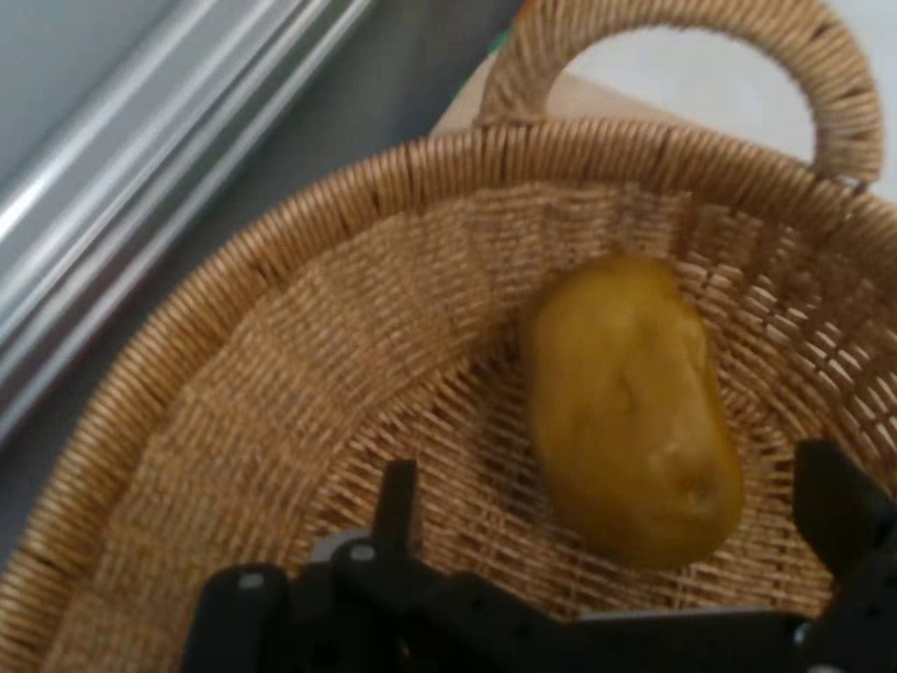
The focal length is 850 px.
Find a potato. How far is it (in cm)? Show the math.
Pixel: (631, 407)
Opposite edges: (586, 266), (666, 569)
Apparent size = √((666 - 586)² + (569 - 266)²) = 313 px
True size ≈ 9.2 cm
Depth = focal length · true size / apparent size = 850 · 9.2 / 313 = 25.0 cm
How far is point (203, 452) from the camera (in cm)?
25.1
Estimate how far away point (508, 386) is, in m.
0.288
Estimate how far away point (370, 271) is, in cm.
26.9
